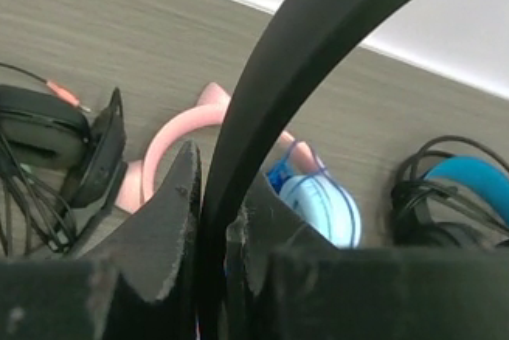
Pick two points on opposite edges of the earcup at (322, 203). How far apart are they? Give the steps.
True size ~ 7.9 cm
Edge pixels: (291, 177), (360, 235)
Size in pixels = sqrt((360 - 291)**2 + (235 - 177)**2) = 90 px
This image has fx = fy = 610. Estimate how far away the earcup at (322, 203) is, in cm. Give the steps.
Distance from the camera = focal length * true size / size in pixels = 610 * 7.9 / 90 = 53.5 cm
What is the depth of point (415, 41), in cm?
75.9
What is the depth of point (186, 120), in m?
0.569
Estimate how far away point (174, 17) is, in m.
0.653
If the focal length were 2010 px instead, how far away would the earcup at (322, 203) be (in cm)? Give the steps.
Distance from the camera = focal length * true size / size in pixels = 2010 * 7.9 / 90 = 176.4 cm
